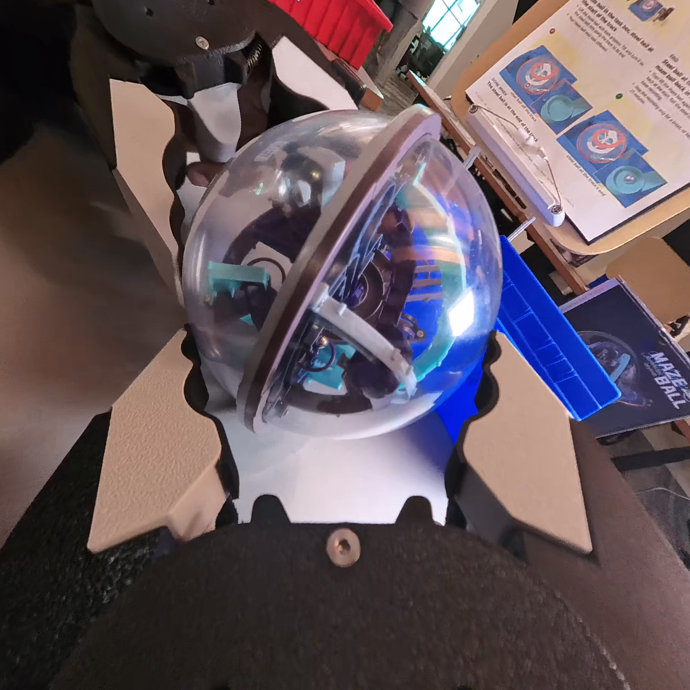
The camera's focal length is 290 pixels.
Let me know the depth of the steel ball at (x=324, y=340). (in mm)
Roughly 95 mm from the viewpoint.
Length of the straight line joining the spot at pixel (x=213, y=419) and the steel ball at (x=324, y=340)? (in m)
I get 0.040 m.
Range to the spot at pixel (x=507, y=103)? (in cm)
It's roughly 40.3 cm from the lens.
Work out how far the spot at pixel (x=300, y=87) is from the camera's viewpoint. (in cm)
15.8 cm or so.
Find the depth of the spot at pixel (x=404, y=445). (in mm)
That's 247 mm.
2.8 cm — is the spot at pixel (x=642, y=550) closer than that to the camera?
nope
